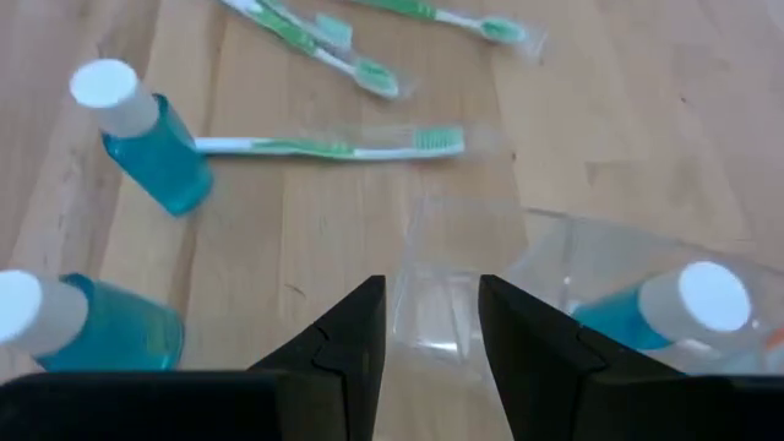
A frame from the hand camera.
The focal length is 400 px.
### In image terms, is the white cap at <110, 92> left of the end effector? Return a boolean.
true

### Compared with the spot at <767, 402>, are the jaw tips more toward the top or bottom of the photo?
top

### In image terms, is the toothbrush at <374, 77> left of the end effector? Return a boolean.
true

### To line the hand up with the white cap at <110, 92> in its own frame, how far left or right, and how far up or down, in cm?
11.6 left / 5.0 up

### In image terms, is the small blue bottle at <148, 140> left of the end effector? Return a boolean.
true

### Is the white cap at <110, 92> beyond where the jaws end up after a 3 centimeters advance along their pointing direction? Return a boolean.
true

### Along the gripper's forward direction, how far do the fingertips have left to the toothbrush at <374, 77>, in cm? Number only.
17.1

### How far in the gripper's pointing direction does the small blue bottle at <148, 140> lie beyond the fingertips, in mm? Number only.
70

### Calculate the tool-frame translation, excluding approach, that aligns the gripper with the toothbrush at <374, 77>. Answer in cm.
2.4 left / 5.3 up

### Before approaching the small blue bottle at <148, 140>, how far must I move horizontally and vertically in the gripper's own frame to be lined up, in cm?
11.4 left / 3.0 up

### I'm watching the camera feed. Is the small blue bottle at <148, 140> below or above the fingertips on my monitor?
above

